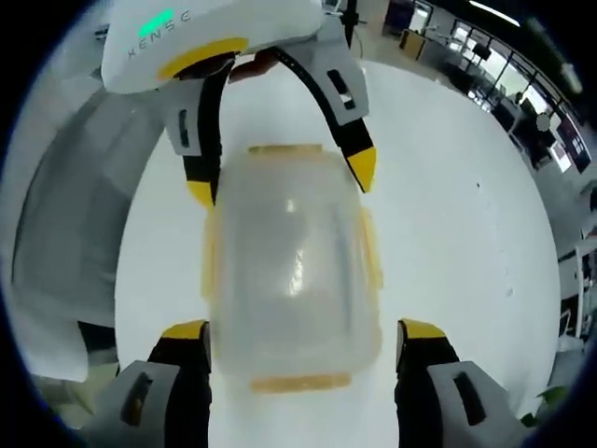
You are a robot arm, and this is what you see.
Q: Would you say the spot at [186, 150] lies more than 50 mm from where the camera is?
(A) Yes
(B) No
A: (A) Yes
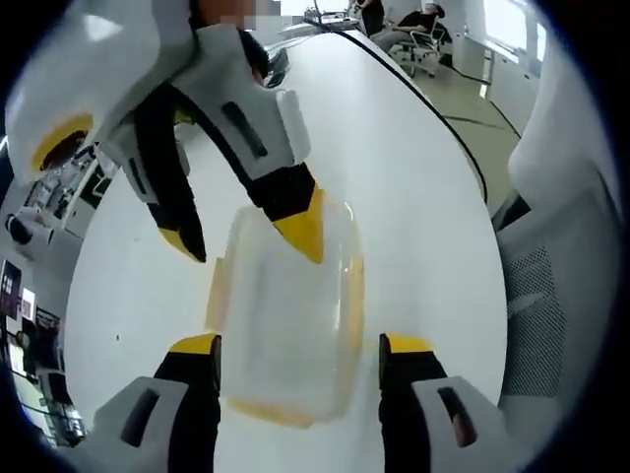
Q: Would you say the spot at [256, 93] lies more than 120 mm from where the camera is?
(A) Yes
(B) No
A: (B) No
